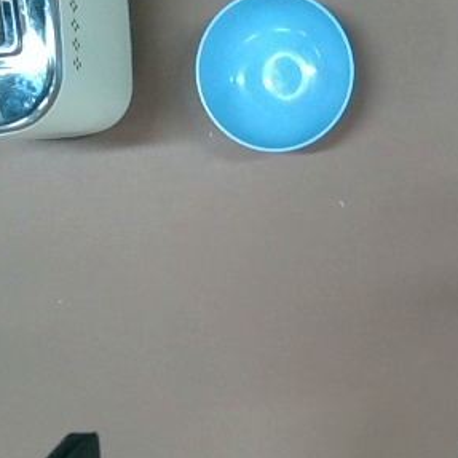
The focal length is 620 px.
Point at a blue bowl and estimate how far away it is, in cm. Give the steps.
Pixel: (275, 61)
Edges: (197, 70), (353, 70)
Size in the image = 353 - 197 = 156 px
Physical size ≈ 13.6 cm
Depth = focal length × physical size / size in the image = 620 × 13.6 / 156 = 54.1 cm
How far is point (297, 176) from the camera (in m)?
0.590
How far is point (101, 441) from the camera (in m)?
0.636
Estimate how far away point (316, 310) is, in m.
0.608
